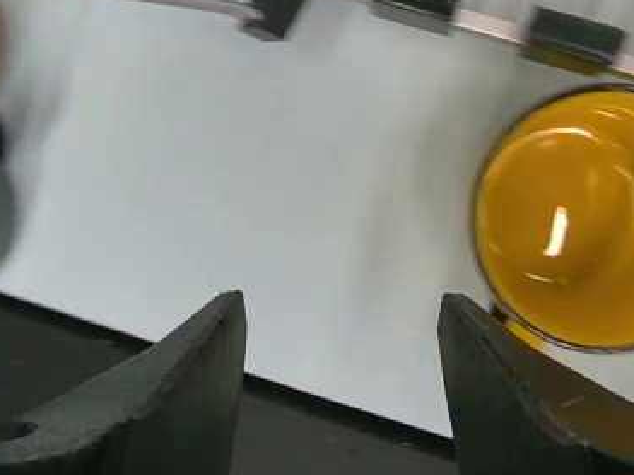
depth of the yellow mug located at (x=609, y=214)
No need to be exact. Say it as you would aloud.
eleven inches
What is the distance between the camera and point (x=188, y=335)? No need to be exact. Say it as you would aloud.
five inches
Report the depth value at point (x=23, y=70). No need to be exact. Say it as you would aloud.
thirteen inches
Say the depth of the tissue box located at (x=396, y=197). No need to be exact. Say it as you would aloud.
no tissue box visible
